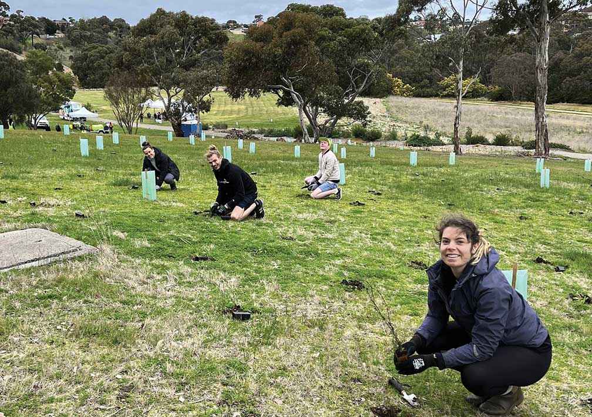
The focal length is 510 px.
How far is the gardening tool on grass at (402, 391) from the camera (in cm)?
382.6
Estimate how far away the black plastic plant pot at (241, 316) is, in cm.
486.7
